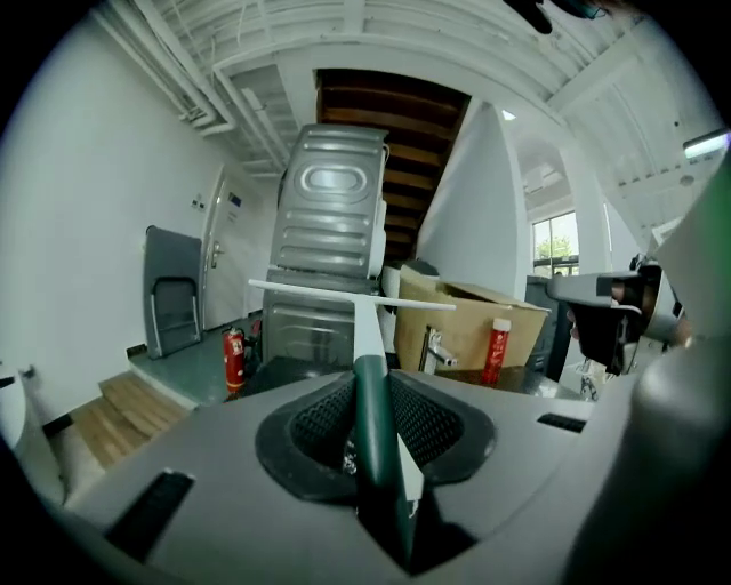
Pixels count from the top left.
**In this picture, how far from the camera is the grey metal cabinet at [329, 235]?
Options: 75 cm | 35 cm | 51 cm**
75 cm

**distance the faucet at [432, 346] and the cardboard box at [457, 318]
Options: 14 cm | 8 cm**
14 cm

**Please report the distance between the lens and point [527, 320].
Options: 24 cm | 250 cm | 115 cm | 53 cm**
53 cm

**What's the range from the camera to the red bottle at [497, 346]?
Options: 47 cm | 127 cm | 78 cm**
47 cm

